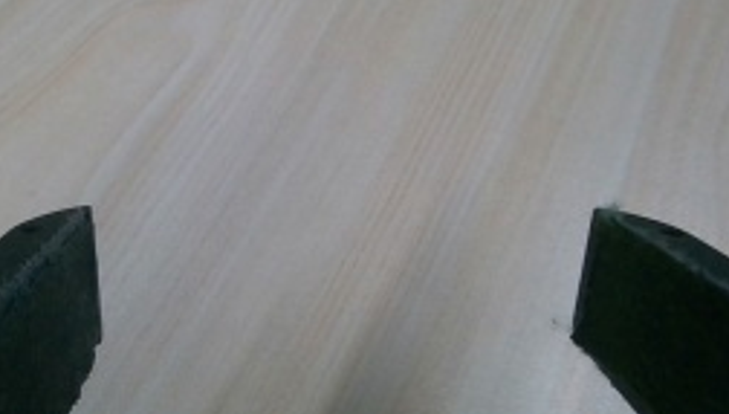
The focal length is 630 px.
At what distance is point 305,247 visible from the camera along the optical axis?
0.156 m

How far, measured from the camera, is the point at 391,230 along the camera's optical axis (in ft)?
0.528

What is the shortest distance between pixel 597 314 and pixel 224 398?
0.082 meters

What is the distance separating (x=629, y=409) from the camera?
0.488ft

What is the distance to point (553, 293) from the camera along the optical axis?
0.159 meters

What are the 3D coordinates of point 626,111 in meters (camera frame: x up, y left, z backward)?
(0.027, -0.073, -0.187)

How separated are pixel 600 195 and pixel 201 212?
0.104 metres

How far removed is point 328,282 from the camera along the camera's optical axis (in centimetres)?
15.3

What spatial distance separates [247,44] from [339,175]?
51 mm

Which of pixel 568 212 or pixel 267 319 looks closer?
pixel 267 319

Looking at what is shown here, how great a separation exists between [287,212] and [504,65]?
0.080 meters

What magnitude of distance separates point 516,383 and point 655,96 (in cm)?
9.6

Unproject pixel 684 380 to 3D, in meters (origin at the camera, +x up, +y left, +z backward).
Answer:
(-0.021, -0.038, -0.081)

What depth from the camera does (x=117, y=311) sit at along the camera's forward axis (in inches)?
5.60

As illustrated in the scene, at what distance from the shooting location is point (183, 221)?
15.4cm

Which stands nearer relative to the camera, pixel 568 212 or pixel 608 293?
pixel 608 293

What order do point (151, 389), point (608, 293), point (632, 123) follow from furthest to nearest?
point (632, 123) > point (151, 389) > point (608, 293)

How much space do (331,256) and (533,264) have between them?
50 millimetres

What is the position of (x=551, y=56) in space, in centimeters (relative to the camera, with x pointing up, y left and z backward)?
(4.4, -5.4, -19.3)

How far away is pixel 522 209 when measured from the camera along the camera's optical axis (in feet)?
0.552

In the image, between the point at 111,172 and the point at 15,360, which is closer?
the point at 15,360

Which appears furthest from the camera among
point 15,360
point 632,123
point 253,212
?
point 632,123

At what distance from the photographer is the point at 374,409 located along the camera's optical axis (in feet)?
0.462
